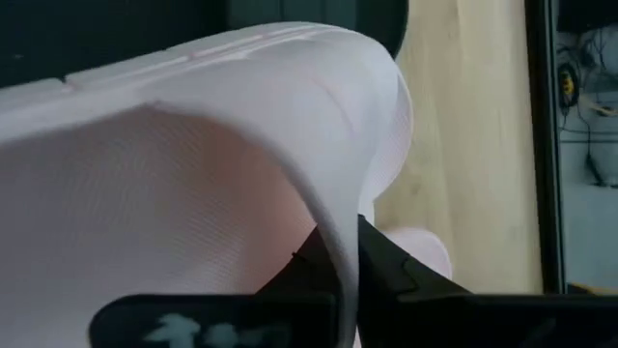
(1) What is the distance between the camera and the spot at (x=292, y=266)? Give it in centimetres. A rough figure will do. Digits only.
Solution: 7
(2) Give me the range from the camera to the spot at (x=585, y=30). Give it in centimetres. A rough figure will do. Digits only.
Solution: 186
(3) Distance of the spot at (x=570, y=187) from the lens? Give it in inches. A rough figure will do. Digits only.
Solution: 80
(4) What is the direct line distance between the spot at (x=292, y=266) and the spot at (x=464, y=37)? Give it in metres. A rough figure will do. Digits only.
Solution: 0.32
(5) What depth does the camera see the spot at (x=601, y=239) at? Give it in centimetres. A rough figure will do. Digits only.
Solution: 227
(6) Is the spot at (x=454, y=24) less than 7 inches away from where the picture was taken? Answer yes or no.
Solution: no
